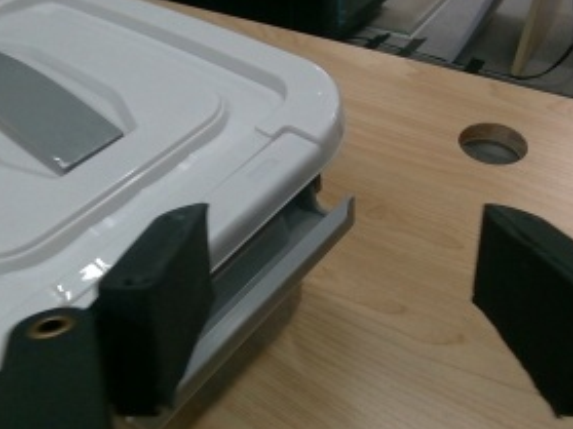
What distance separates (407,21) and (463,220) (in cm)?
173.9

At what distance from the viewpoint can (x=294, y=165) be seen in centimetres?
15.3

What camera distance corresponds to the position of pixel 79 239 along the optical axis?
0.125 m

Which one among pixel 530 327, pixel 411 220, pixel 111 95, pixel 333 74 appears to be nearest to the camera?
pixel 530 327

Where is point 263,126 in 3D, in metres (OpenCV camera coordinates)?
(-0.008, -0.033, 0.167)

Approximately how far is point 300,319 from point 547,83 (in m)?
1.519

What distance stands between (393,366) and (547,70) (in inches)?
62.36

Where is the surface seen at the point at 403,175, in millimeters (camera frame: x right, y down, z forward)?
(84, -28, 317)

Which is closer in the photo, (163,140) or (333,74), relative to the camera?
(163,140)

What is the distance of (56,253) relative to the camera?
0.121 meters

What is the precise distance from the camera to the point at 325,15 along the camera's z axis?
146.5 cm

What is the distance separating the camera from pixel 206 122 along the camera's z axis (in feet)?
0.541

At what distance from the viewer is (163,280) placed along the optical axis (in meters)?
0.064

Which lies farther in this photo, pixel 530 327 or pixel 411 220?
pixel 411 220

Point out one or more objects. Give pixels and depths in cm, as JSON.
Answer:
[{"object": "lid", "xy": [79, 146], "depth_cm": 15.6}]

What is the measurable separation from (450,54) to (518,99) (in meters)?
1.381

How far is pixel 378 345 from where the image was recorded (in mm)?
235

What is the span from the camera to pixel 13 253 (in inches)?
4.51
